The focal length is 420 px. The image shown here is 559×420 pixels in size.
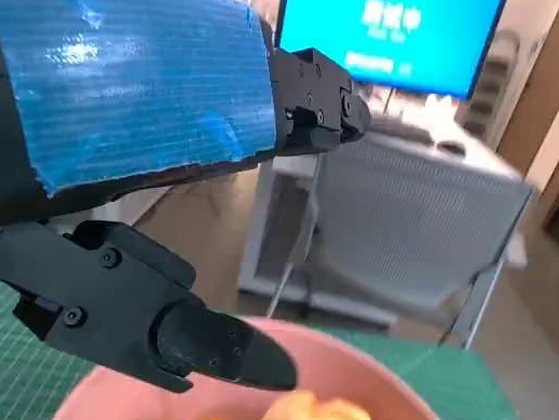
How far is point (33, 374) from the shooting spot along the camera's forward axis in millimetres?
310

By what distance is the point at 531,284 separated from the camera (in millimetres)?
2242

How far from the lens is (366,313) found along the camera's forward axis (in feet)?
5.134

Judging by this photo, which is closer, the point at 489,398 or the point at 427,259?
the point at 489,398

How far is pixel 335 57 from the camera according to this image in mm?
1091

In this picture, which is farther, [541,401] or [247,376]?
[541,401]

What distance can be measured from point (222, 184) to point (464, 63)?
1.678m

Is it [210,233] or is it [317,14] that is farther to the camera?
[210,233]

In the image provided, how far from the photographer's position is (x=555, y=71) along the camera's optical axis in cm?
339.3

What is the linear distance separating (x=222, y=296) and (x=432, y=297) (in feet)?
2.599

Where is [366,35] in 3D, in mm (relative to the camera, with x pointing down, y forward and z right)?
(-436, 1075, 217)

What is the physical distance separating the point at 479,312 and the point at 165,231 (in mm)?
1341

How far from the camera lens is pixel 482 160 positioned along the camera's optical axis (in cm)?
111.9

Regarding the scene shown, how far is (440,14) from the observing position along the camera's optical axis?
1075 millimetres

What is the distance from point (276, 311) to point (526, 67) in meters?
3.499

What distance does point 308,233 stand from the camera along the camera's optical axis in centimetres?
105.6

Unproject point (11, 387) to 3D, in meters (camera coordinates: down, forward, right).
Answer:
(0.128, 0.297, -0.194)
